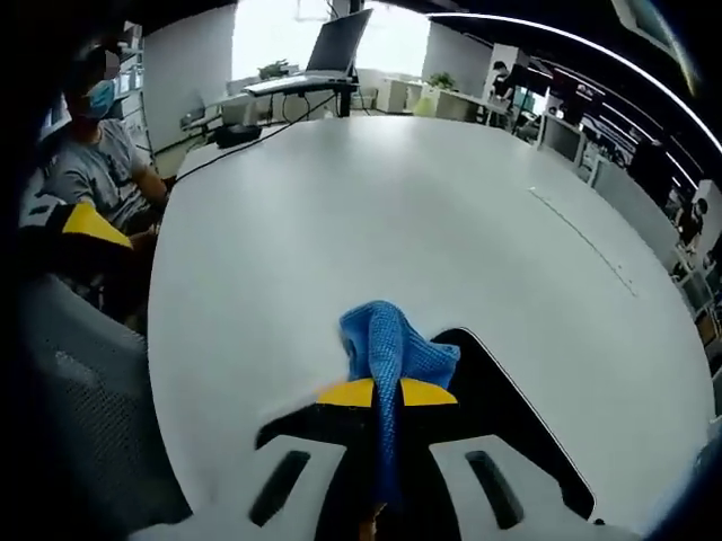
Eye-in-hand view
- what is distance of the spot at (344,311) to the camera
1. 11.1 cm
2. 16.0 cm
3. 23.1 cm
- 2
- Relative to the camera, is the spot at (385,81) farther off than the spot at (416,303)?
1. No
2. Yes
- 2
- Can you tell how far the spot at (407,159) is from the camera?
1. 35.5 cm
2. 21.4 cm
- 1
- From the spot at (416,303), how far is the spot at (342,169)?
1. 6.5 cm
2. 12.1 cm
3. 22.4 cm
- 3
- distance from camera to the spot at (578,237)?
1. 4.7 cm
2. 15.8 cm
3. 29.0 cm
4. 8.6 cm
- 3
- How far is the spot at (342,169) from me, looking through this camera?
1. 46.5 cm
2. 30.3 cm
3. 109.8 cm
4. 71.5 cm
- 2
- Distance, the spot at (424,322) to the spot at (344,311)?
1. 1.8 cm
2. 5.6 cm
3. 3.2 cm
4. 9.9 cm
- 2
